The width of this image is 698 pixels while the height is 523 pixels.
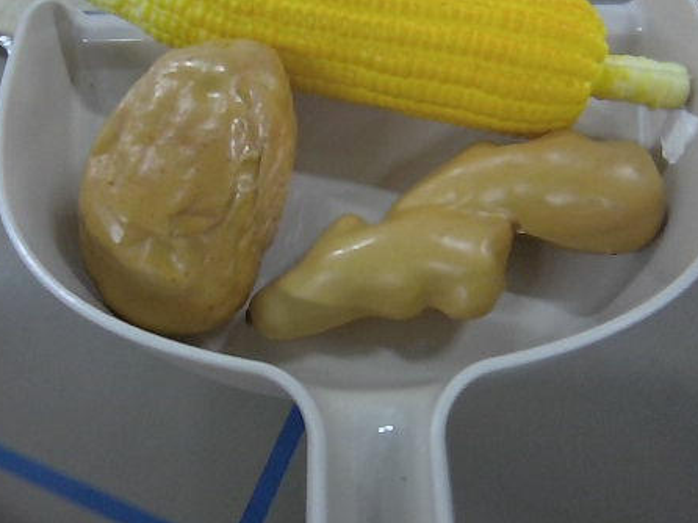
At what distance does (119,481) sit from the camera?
35.0cm

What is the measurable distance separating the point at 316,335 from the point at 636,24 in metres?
0.140

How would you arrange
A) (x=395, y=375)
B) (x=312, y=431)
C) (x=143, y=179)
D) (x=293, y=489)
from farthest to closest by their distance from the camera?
(x=293, y=489) → (x=395, y=375) → (x=143, y=179) → (x=312, y=431)

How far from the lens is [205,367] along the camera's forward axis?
165 mm

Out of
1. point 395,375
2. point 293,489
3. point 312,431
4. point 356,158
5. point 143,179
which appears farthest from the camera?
point 293,489

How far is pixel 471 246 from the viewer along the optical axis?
191 mm

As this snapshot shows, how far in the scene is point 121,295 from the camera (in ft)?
0.599

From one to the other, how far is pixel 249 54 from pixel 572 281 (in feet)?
0.360

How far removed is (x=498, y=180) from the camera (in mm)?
198

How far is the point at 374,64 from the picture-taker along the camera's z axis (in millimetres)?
204

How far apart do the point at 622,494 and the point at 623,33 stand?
21.5 centimetres

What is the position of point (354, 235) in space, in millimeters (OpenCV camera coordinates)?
(1, -7, 199)

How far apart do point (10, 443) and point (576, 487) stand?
279 millimetres

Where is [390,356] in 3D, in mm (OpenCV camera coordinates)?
(12, 27, 206)

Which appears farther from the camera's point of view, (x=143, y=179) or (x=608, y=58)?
(x=608, y=58)

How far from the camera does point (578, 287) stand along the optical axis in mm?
209

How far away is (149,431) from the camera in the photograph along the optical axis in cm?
36.1

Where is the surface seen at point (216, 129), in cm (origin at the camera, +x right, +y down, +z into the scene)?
(-3.3, -3.3, 18.1)

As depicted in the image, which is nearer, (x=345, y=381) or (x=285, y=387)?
(x=285, y=387)

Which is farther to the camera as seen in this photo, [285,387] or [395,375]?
[395,375]

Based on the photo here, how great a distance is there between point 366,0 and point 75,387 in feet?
0.869

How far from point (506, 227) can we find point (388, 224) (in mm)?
31

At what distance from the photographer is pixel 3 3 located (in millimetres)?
502
